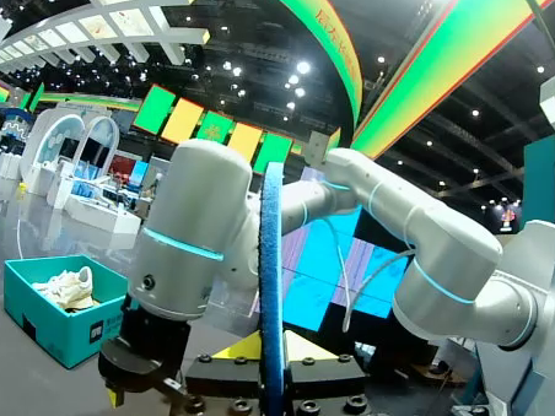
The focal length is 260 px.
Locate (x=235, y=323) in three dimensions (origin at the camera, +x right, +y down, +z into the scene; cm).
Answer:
(-56.1, 147.4, 309.1)

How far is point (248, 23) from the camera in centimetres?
391.6

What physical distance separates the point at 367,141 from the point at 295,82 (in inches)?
79.62

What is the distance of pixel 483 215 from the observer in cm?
628.7

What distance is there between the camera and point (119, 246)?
415.2cm

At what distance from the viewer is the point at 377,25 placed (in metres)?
3.169

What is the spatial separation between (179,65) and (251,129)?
8.549 feet

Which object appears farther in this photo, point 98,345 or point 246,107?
point 246,107

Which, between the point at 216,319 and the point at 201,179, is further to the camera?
the point at 216,319

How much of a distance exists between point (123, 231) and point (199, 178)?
5.837m

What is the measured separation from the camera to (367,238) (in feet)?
7.699

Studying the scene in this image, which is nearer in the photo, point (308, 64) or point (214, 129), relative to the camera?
point (308, 64)

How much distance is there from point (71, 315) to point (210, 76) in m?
6.668

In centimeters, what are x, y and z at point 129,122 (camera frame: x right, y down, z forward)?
(-423.4, -258.5, 634.4)

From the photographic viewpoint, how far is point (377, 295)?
219.0 centimetres

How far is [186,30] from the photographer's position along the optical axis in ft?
12.867

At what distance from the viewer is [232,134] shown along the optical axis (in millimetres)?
6669
